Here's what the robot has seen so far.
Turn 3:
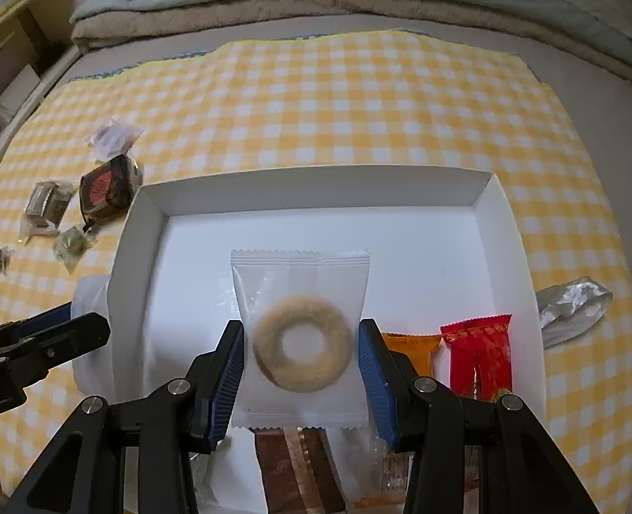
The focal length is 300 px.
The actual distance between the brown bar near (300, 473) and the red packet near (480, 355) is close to 144 millimetres.
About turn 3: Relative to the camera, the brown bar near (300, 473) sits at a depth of 164 millimetres.
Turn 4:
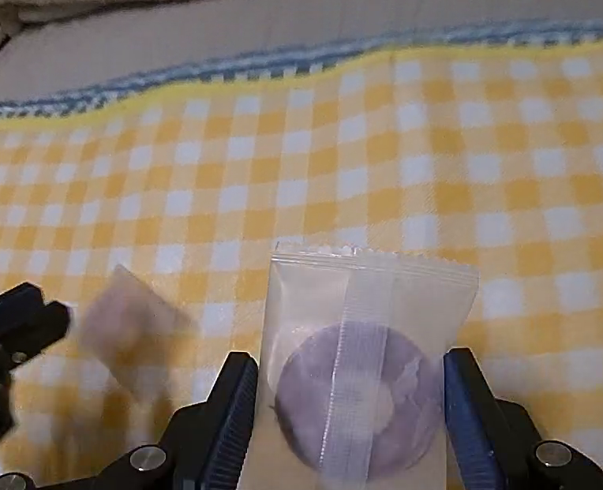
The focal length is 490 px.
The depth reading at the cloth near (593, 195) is 220 millimetres.
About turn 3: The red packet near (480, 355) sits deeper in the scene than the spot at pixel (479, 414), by 112 millimetres.
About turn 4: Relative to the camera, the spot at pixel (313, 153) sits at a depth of 292 millimetres.
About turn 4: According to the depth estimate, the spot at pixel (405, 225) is 245 millimetres from the camera.
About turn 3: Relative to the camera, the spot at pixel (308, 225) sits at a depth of 253 millimetres.
